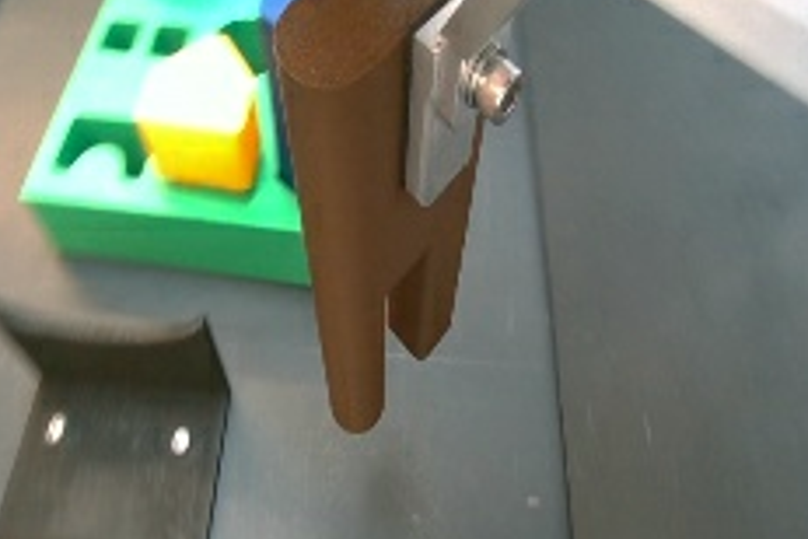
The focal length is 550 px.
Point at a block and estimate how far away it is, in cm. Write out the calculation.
Location: (197, 110)
Opposite edges: (134, 113), (257, 113)
Span in pixels = 257 - 134 = 123 px
Actual span ~ 7.0 cm
Depth = focal length * actual span / span in pixels = 550 * 7.0 / 123 = 31.3 cm
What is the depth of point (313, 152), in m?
0.127
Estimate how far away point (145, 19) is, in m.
0.425
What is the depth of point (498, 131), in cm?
44.8
